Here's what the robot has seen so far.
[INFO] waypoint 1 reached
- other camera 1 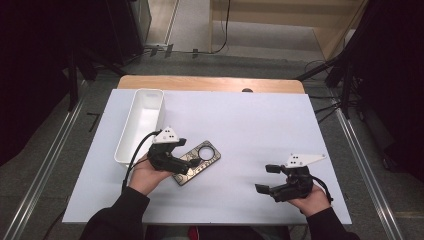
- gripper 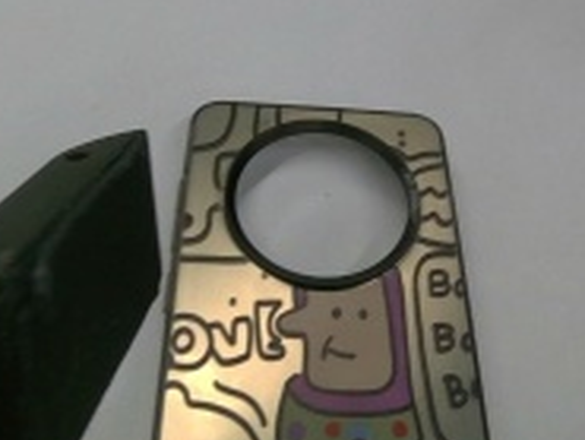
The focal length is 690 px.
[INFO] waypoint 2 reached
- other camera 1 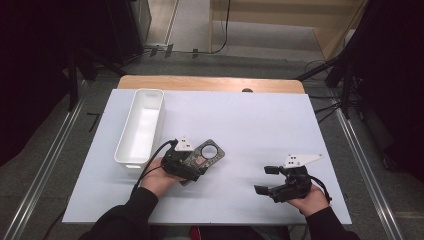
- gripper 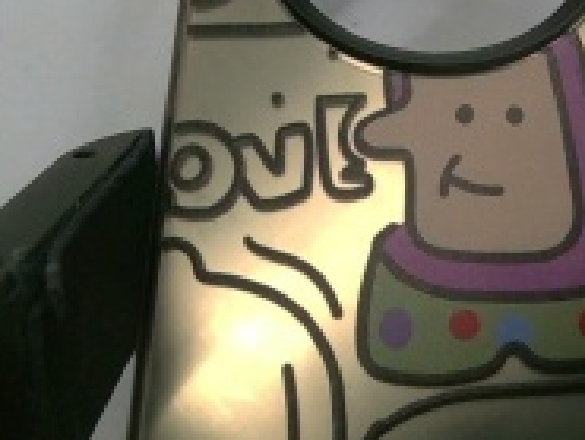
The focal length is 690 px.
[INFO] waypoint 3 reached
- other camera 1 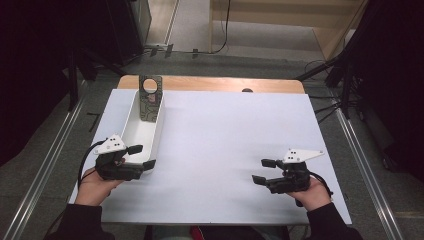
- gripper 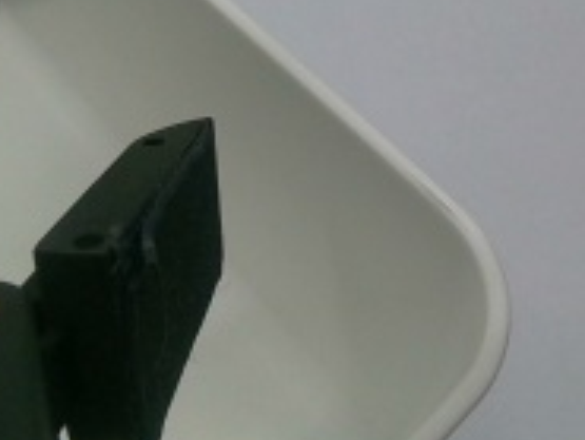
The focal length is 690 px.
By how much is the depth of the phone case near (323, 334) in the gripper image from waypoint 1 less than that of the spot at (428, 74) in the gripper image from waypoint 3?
72 mm.
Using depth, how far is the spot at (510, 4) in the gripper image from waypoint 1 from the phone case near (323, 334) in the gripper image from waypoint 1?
About 166 mm.
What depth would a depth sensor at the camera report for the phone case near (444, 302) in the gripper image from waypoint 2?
About 76 mm.
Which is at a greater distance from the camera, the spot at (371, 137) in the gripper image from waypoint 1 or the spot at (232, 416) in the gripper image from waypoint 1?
The spot at (371, 137) in the gripper image from waypoint 1.
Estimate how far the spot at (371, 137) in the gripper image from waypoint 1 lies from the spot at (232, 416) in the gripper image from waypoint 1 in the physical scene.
About 92 mm.
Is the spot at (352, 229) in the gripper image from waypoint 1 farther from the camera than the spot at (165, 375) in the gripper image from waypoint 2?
Yes.
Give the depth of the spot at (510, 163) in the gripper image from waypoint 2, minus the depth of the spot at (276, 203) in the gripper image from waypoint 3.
-69 mm.
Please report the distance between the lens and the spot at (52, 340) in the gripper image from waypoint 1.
About 75 mm.
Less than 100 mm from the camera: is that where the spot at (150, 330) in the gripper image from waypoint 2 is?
Yes.
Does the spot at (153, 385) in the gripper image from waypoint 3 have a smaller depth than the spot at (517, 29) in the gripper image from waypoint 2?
Yes.
